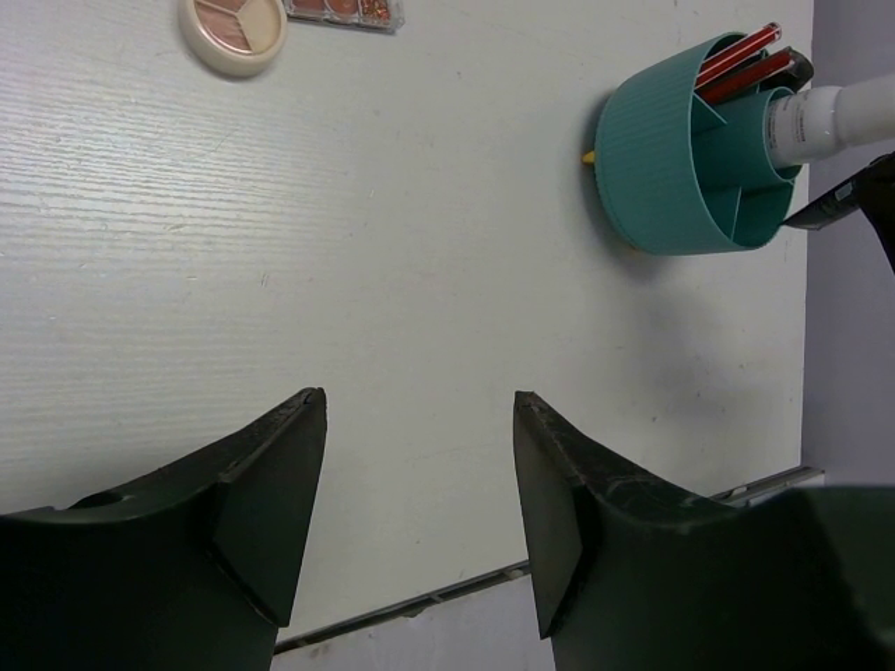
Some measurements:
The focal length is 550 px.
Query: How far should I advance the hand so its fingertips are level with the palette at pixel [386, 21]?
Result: around 26.8 centimetres
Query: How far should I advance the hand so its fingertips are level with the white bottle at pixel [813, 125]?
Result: around 22.9 centimetres
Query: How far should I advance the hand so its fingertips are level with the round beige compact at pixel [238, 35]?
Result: around 20.1 centimetres
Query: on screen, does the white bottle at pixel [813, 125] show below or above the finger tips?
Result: above
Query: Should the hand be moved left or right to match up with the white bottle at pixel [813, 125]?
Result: right
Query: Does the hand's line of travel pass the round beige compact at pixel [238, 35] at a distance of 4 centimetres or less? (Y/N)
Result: N
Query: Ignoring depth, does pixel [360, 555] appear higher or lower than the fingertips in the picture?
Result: lower
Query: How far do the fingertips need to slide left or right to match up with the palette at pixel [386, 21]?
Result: left 2.7 centimetres
